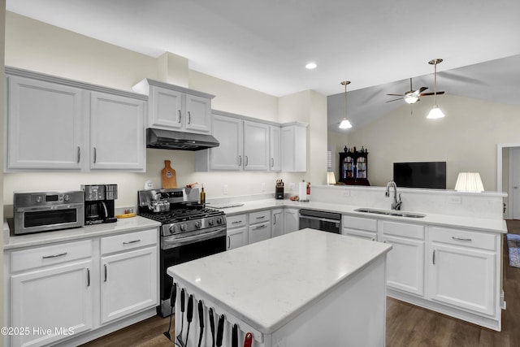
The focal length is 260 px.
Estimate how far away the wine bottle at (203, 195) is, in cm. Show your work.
Edges: (202, 184), (202, 204)
Real span ~ 26.3 cm
Apparent span = 204 - 184 = 20 px
Distance from the camera = focal length * real span / apparent span = 260 * 26.3 / 20 = 341.9 cm
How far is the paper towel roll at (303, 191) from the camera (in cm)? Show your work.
Edges: (302, 181), (302, 201)
Real span ~ 31.5 cm
Apparent span = 201 - 181 = 20 px
Distance from the camera = focal length * real span / apparent span = 260 * 31.5 / 20 = 409.5 cm
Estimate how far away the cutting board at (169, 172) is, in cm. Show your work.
Edges: (168, 159), (169, 188)
Real span ~ 35.2 cm
Apparent span = sqrt((169 - 168)**2 + (188 - 159)**2) = 29 px
Distance from the camera = focal length * real span / apparent span = 260 * 35.2 / 29 = 315.6 cm
